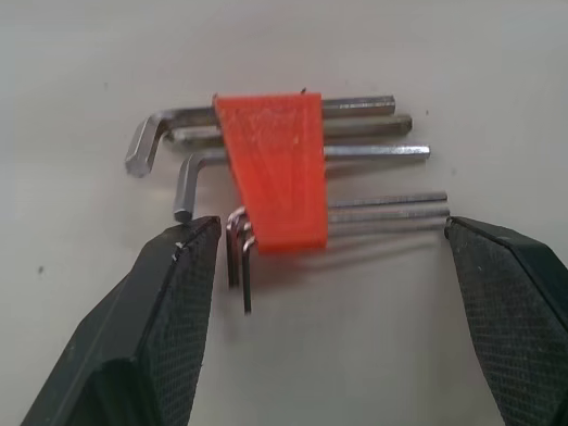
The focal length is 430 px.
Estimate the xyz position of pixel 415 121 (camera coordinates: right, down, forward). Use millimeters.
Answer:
(36, -25, 116)

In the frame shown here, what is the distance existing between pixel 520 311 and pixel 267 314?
0.174ft

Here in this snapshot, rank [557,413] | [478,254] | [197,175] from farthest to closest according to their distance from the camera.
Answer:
[197,175], [478,254], [557,413]

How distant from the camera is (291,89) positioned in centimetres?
12.0

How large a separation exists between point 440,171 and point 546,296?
0.052 m

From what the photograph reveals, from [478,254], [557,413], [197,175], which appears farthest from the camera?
[197,175]

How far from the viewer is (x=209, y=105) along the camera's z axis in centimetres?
11.8

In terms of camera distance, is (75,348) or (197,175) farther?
(197,175)

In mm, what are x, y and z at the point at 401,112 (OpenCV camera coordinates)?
(33, -28, 117)

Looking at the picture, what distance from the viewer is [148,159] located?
0.103 meters

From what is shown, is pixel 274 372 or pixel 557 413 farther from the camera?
pixel 274 372

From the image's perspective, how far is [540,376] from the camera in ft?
0.212

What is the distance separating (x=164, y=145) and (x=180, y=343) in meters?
0.060

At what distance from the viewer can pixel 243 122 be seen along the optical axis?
0.101 m

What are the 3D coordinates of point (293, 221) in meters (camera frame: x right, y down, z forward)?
(0.002, 0.002, 0.093)

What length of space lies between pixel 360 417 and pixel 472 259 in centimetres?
4.1

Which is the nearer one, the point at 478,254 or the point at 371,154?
the point at 478,254

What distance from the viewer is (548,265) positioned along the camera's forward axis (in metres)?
0.072

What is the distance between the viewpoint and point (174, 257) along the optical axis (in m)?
0.076

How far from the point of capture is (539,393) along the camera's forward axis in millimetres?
65

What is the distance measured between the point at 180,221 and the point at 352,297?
1.75 inches

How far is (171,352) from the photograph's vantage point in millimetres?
68

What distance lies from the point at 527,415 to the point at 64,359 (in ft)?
0.234
